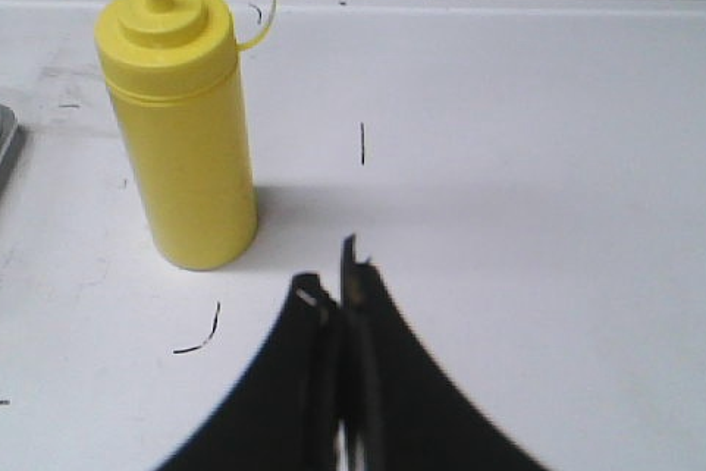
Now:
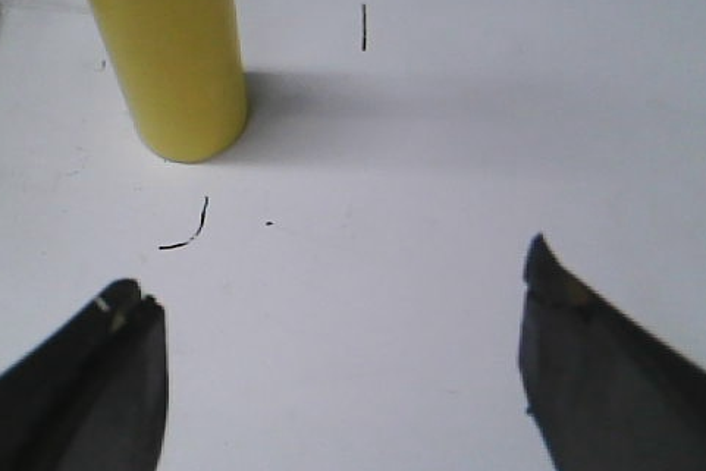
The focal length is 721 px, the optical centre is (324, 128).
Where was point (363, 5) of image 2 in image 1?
[361, 124]
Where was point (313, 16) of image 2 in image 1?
[315, 136]
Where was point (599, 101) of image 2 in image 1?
[580, 209]
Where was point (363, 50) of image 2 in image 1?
[362, 164]
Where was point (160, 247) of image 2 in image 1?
[175, 351]
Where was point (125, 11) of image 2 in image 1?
[152, 133]
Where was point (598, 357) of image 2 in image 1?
on the gripper
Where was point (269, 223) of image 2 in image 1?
hidden
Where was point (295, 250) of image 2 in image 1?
hidden
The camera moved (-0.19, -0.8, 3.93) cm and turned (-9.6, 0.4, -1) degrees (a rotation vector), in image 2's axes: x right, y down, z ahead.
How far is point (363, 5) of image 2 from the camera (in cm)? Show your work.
Same point in image 1: (361, 124)
Lens distortion: small
With the camera's turn undone = (361, 124) rotated by (9.6, -0.4, 1) degrees = (358, 3)
Shift in x = 358 − 363 = -5 px, too small to triangulate
Estimated depth ≈ 46.1 cm
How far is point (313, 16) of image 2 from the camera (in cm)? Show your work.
Same point in image 1: (315, 136)
Lens distortion: small
With the camera's turn undone = (315, 136) rotated by (9.6, -0.4, 1) degrees = (311, 14)
Shift in x = 311 − 313 = -2 px, too small to triangulate
Estimated depth ≈ 45.3 cm
